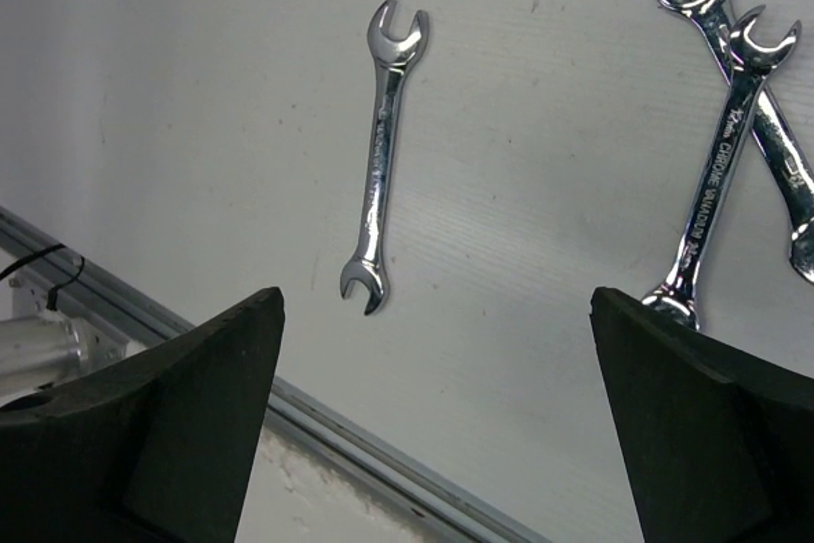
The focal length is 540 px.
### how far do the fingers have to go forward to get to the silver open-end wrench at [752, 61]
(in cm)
11.0 centimetres

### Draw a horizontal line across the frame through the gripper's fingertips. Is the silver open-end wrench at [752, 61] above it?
yes

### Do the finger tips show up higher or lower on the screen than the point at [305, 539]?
higher

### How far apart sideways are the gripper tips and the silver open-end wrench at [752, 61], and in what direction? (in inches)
right 5.1 inches

